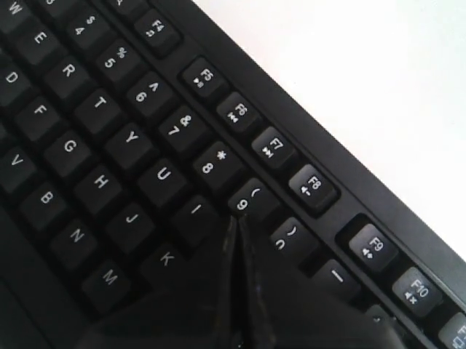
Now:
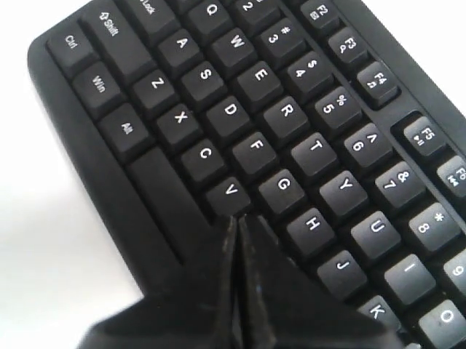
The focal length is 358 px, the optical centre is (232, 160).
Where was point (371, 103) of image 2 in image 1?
[154, 52]
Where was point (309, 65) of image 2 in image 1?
[88, 21]
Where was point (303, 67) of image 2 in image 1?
[83, 24]
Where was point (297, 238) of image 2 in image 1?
[84, 198]
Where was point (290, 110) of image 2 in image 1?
[72, 69]
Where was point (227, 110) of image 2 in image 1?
[8, 78]
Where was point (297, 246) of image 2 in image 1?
[85, 207]
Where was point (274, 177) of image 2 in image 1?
[59, 141]
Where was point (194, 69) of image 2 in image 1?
out of view
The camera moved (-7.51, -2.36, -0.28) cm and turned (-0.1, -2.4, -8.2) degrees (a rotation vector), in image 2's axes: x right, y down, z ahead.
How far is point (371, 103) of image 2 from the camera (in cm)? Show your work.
Match in image 1: (154, 52)
Lens distortion: small
With the camera's turn undone = (154, 52) rotated by (0.1, 2.4, 8.2) degrees = (186, 43)
Shift in x = 186 − 371 = -185 px
Pixels from centre = 186 − 232 = -46 px
Depth = (focal length × move right − pixels from centre × move ahead) / shift = (358 × (-7.51) − (-46) × (-0.28)) / (-185) = (-2688.58 − 12.88) / (-185) = -2701.46 / (-185) = 14.6 cm
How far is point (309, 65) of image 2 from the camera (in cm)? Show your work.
Match in image 1: (88, 21)
Lens distortion: small
With the camera's turn undone = (88, 21) rotated by (0.1, 2.4, 8.2) degrees = (126, 5)
Shift in x = 126 − 309 = -183 px
Pixels from centre = 126 − 232 = -106 px
Depth = (focal length × move right − pixels from centre × move ahead) / shift = (358 × (-7.51) − (-106) × (-0.28)) / (-183) = (-2688.58 − 29.68) / (-183) = -2718.26 / (-183) = 14.9 cm
